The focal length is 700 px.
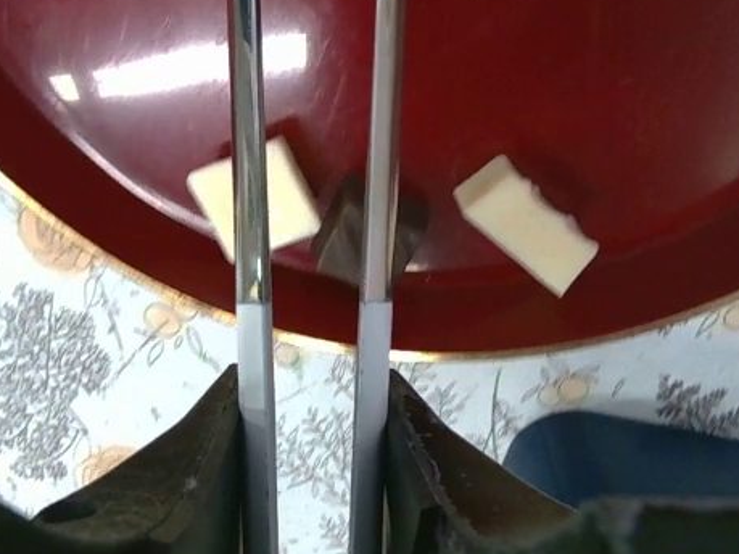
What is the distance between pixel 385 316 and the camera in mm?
110

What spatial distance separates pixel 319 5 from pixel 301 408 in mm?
129

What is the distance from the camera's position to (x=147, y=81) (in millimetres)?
184

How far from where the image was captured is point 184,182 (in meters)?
0.20

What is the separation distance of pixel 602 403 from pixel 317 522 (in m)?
0.11

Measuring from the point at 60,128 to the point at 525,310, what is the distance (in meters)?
0.14

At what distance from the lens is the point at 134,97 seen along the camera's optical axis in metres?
0.19

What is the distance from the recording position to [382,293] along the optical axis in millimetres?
110

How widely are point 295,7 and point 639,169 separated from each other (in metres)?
0.10

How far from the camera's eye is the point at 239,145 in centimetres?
10.8

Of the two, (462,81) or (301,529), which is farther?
(301,529)

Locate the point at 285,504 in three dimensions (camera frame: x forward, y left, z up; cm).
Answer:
(25.8, 3.2, -8.5)

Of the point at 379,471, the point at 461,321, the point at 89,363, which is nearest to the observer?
the point at 379,471

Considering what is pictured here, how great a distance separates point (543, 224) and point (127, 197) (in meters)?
0.11

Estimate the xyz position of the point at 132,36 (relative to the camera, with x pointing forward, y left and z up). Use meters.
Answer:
(0.179, 0.062, 0.063)

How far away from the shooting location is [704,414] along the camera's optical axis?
233 mm

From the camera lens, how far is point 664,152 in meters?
0.19

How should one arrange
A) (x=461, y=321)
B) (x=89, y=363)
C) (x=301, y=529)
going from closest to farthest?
(x=461, y=321) < (x=89, y=363) < (x=301, y=529)

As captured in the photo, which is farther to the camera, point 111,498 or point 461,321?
point 461,321

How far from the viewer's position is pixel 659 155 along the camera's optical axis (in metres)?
0.19

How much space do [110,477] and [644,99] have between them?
0.16 meters

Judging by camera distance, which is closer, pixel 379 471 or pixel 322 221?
pixel 379 471

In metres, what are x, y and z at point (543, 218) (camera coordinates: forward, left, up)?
(0.180, -0.044, 0.015)
